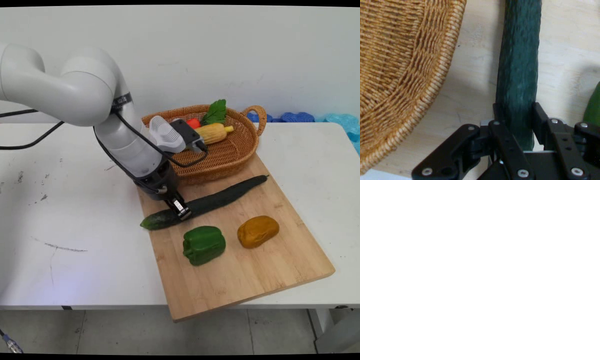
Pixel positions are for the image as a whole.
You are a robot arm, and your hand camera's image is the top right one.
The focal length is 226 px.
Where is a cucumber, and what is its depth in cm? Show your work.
Position in the image: (519, 71)
Edge pixels: (498, 73), (537, 75)
Size in pixels = sqrt((537 - 498)**2 + (75 - 73)**2) = 39 px
Actual size ~ 3.4 cm
Distance from the camera = focal length * actual size / size in pixels = 226 * 3.4 / 39 = 19.7 cm
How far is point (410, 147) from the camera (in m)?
0.23
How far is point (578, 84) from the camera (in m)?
0.23
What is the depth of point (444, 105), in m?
0.23
